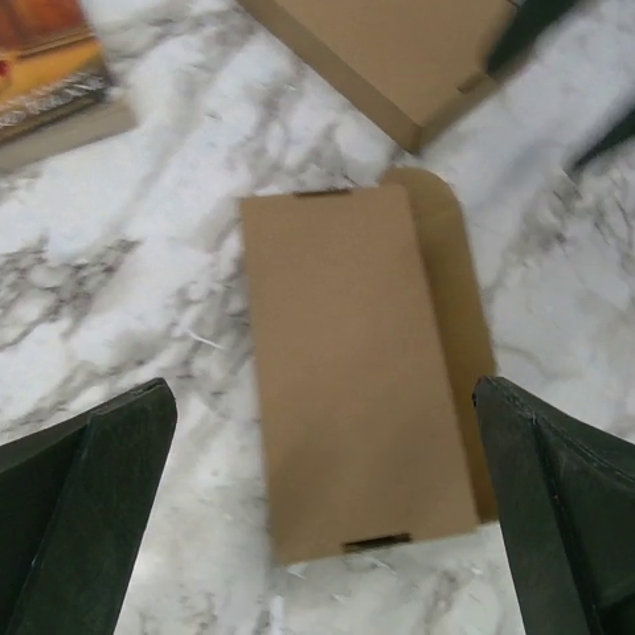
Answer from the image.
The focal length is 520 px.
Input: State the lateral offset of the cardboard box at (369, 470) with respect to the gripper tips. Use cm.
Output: 1.6 centimeters to the right
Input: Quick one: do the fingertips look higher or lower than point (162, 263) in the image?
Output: lower
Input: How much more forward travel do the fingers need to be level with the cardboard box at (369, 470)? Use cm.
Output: 1.7 centimeters
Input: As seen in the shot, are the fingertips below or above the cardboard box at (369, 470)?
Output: above
